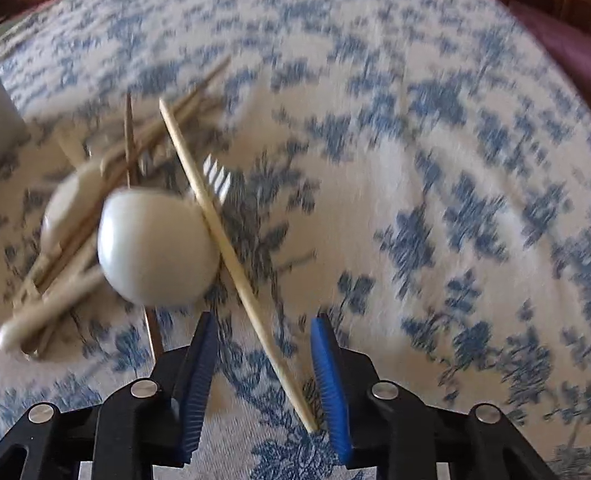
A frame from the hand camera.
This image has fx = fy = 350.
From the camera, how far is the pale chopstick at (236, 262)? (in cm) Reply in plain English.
The depth of the pale chopstick at (236, 262) is 14.5 cm.
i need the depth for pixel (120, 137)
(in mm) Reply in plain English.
Seen from the camera, pixel (120, 137) lies at a depth of 212 mm.
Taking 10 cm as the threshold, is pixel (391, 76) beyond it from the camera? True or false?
true
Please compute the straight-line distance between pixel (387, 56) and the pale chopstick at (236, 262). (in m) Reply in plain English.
The straight-line distance between pixel (387, 56) and the pale chopstick at (236, 262) is 0.238 m.
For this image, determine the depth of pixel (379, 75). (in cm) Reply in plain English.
The distance from the camera to pixel (379, 75) is 25.0 cm.
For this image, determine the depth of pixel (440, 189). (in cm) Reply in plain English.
Measured from the camera, pixel (440, 189) is 18.4 cm away.
